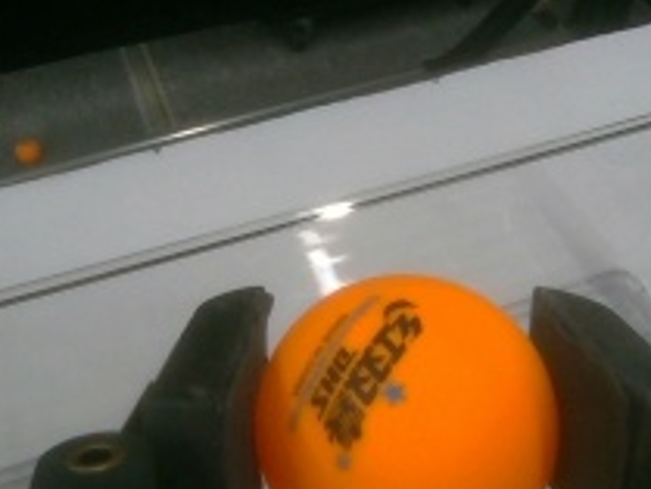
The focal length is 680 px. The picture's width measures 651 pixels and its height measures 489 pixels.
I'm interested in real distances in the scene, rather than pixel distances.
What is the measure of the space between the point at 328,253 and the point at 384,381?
166 millimetres

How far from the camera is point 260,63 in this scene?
4.388 ft

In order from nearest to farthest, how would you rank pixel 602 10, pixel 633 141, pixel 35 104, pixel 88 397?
pixel 633 141 < pixel 88 397 < pixel 35 104 < pixel 602 10

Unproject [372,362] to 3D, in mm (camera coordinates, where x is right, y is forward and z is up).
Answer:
(5, 76, -13)

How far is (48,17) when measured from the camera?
1.090 m

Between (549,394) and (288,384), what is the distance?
32 millimetres

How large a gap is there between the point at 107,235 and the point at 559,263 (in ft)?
0.534

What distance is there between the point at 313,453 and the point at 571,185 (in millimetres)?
207

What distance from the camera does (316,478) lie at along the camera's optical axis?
0.074m

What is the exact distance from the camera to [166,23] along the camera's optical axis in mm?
1189

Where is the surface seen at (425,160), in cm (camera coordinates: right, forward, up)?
(4.0, 27.6, 3.4)

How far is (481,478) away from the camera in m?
0.073

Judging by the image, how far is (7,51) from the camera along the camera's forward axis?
113.3 cm

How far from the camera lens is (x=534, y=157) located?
0.173 metres

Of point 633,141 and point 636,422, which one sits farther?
point 633,141

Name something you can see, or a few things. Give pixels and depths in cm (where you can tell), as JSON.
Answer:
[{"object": "clear plastic tray", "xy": [643, 169]}, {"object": "orange ping-pong ball", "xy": [403, 422], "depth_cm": 7.2}]

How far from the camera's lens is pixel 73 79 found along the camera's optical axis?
127.7 centimetres

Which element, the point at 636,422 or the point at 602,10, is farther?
the point at 602,10
